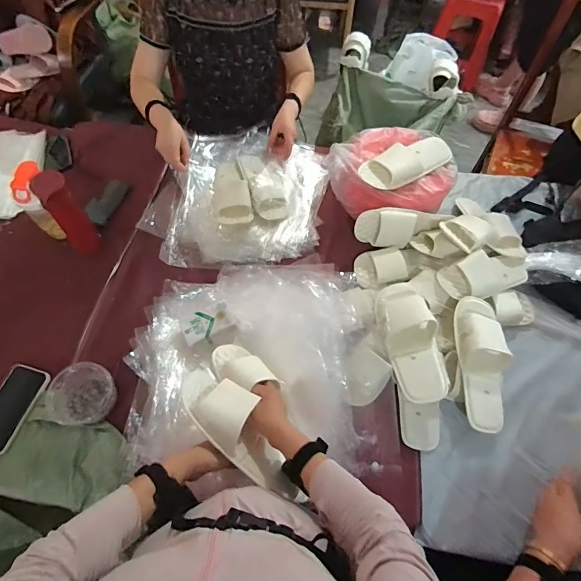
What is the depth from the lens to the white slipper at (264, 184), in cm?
99.4
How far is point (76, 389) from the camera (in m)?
0.667
